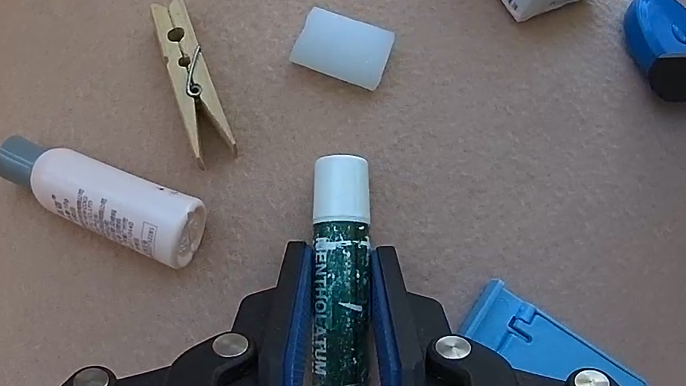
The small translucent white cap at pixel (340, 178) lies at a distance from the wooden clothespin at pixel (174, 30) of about 7 cm.
